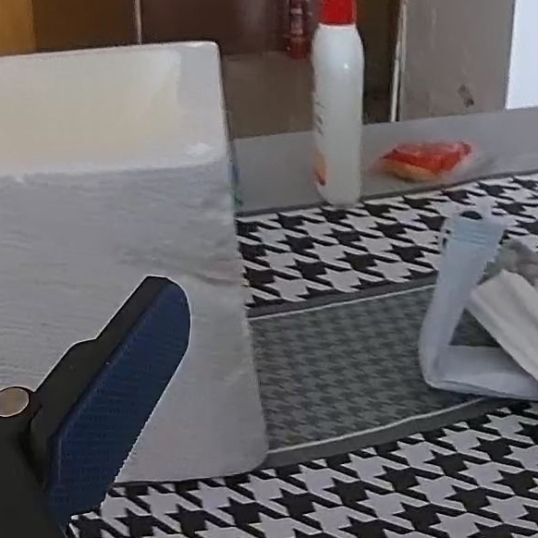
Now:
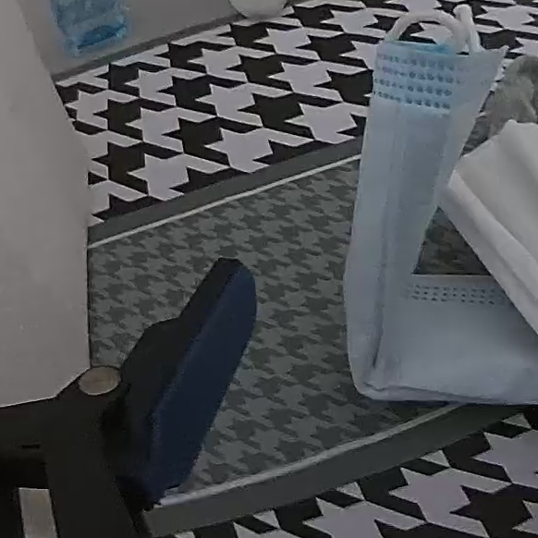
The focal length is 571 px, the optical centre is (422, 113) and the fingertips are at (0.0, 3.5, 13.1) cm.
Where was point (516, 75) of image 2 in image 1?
[507, 249]
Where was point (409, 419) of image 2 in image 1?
[448, 407]
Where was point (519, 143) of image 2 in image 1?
[508, 282]
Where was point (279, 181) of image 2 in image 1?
[367, 298]
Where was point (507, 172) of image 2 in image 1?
[502, 294]
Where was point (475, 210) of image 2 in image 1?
[486, 310]
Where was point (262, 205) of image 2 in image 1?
[358, 308]
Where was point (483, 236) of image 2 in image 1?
[491, 321]
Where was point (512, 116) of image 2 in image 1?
[505, 268]
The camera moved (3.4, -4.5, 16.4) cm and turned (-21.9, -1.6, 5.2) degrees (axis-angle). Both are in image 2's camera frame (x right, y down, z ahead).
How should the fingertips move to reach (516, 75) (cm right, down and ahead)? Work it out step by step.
Same point in image 1: (507, 249)
Lens distortion: too large to triangulate
Estimated depth ≈ 20.9 cm
Right of the camera = (x - centre x) · depth / focal length = (516 - 422) · 20.9 / 571 = 3.4 cm
Down from the camera = (y - centre y) · depth / focal length = (75 - 113) · 20.9 / 571 = -1.4 cm
Offset = (right, down, depth) - fingertips = (3.4, -1.4, 20.9) - (0.0, 3.5, 13.1) = (3.4, -4.9, 7.8) cm
Would closing now pinch that exact spot? no
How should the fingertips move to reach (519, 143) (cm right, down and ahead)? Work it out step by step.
Same point in image 1: (508, 282)
Lens distortion: too large to triangulate
Estimated depth ≈ 18.3 cm
Right of the camera = (x - centre x) · depth / focal length = (519 - 422) · 18.3 / 571 = 3.1 cm
Down from the camera = (y - centre y) · depth / focal length = (143 - 113) · 18.3 / 571 = 1.0 cm
Offset = (right, down, depth) - fingertips = (3.1, 1.0, 18.3) - (0.0, 3.5, 13.1) = (3.1, -2.5, 5.2) cm
Would closing now pinch that exact spot? no
